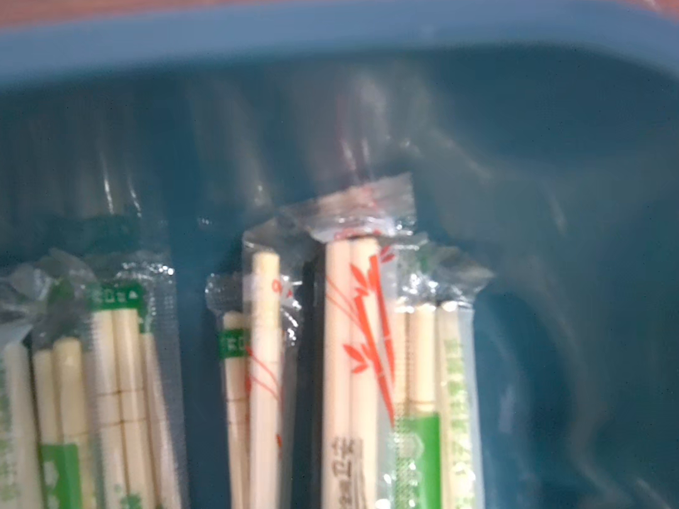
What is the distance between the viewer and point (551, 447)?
0.093m

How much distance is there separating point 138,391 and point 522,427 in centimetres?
8.3

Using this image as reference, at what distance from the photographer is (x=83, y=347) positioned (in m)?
0.073

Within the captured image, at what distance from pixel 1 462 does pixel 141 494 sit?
0.027 meters

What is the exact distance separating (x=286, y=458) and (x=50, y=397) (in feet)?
0.157

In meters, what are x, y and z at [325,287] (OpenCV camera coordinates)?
(-0.003, 0.006, 0.081)

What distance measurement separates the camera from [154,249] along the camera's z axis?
8.2cm

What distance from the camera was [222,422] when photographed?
0.084 meters

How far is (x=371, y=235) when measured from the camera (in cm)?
8.4

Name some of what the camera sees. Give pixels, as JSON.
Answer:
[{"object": "box", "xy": [237, 31]}]

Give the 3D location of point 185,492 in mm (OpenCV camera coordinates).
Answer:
(-31, 46, 77)

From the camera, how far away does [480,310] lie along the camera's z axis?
0.325 ft

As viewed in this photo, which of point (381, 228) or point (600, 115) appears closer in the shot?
point (600, 115)

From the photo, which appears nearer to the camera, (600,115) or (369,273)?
(600,115)

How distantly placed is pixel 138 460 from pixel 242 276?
4.1 cm

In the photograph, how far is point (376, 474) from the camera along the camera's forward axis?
0.077 meters

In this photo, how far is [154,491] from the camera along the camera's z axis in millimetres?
74

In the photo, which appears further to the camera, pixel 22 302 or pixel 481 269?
pixel 481 269
